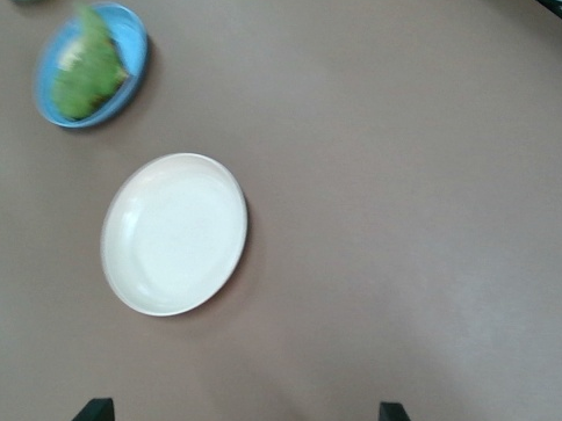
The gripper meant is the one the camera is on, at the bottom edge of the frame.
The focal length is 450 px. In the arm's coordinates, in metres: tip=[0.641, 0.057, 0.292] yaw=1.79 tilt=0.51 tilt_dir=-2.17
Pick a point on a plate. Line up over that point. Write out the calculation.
Plate: at (175, 223)
Spot straight below the gripper: (379, 379)
Error right in the picture ≈ -0.233 m
Error up in the picture ≈ 0.186 m
Picture right, in the arm's axes = (cos(yaw), sin(yaw)) = (cos(1.79), sin(1.79)) = (-0.217, 0.976)
Picture up, in the arm's axes = (-sin(yaw), cos(yaw)) = (-0.976, -0.217)
Move = error right × picture right + error up × picture up = -0.233 × (-0.217, 0.976) + 0.186 × (-0.976, -0.217) = (-0.131, -0.268) m
Goal = tip + move = (0.641, 0.057) + (-0.131, -0.268) = (0.510, -0.211) m
Distance to move = √((-0.131)² + (-0.268)²) = 0.298 m
Already lined up (within 0.02 m)? 0.298 ≥ 0.02, so no
